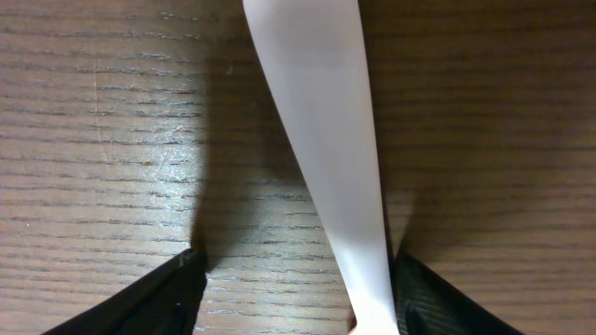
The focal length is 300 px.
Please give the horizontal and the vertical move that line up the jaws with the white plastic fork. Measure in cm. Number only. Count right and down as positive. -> (0.2, -7.1)
